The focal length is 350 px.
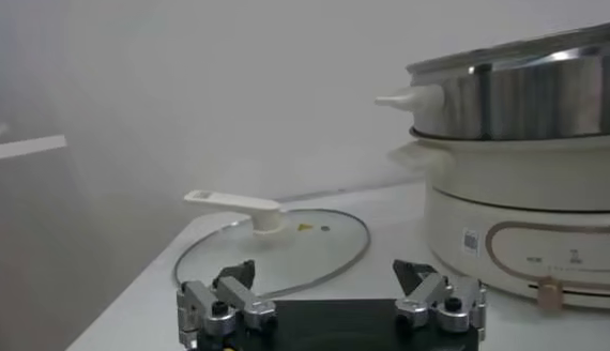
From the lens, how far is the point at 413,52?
0.678 meters

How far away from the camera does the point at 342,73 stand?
69.3 cm

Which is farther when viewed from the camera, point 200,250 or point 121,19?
point 121,19

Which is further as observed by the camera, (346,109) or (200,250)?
(346,109)

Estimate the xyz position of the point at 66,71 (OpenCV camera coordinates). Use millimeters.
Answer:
(-483, -211, 715)

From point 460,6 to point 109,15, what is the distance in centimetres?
66.9

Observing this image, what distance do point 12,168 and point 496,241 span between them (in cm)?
93.8

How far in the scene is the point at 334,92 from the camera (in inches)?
27.66

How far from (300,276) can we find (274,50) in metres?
0.455

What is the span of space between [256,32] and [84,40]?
345mm

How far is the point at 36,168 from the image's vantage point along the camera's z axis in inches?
30.21

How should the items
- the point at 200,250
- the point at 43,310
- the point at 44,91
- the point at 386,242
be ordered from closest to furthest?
the point at 386,242
the point at 200,250
the point at 44,91
the point at 43,310

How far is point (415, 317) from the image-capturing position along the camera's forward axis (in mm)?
157

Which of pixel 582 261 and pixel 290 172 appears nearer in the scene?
pixel 582 261

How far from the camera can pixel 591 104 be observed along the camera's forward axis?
23.6 centimetres

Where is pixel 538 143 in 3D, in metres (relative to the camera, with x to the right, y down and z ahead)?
(0.171, -0.023, 0.254)

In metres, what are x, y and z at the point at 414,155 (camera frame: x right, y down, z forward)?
(0.107, -0.019, 0.344)

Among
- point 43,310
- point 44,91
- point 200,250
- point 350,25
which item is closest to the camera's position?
point 200,250

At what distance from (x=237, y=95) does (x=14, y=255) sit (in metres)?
0.659

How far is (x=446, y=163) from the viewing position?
32.2 centimetres

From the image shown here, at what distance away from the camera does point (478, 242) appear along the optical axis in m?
0.314

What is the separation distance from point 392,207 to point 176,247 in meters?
0.375

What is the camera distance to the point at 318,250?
1.560 ft
